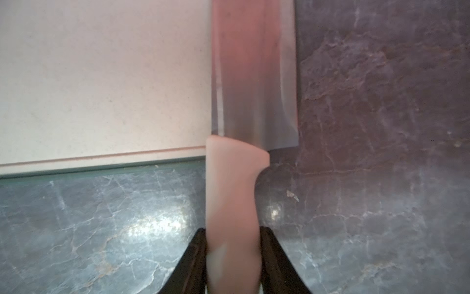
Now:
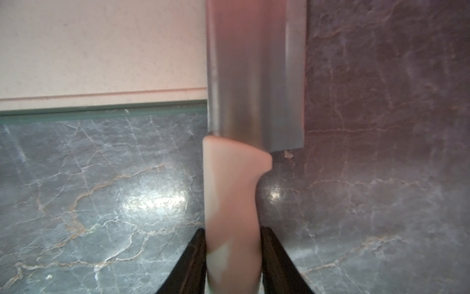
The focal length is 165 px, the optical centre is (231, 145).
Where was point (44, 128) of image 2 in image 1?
[83, 179]
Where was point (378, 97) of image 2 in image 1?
[361, 144]
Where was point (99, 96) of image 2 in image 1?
[134, 154]
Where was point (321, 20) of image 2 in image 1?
[309, 87]
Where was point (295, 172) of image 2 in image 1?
[297, 209]
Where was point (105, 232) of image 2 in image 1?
[130, 270]
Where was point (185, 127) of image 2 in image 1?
[203, 174]
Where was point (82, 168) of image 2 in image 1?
[113, 213]
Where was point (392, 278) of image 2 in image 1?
out of view
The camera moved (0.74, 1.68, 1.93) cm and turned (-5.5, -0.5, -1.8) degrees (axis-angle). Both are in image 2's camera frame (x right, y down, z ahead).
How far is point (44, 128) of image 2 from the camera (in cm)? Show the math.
Same point in image 1: (83, 179)
Lens distortion: small
With the camera's turn undone = (83, 179) rotated by (5.5, 0.5, 1.8) degrees = (87, 158)
Disparity in x = 87 - 44 = 43 px
Pixels from centre = 87 - 231 = -144 px
Depth = (focal length * move right - pixels from centre * move ahead) / disparity = (165 * 0.74 - (-144) * 1.93) / 43 = (122.1 - (-277.92)) / 43 = 400.02 / 43 = 9.3 cm
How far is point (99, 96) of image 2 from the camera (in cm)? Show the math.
Same point in image 1: (134, 154)
Lens distortion: small
With the camera's turn undone = (134, 154) rotated by (5.5, 0.5, 1.8) degrees = (136, 135)
Disparity in y = 135 - 96 = 39 px
Pixels from centre = 135 - 145 = -10 px
Depth = (focal length * move down - pixels from centre * move ahead) / disparity = (165 * 1.68 - (-10) * 1.93) / 39 = (277.2 - (-19.3)) / 39 = 296.5 / 39 = 7.6 cm
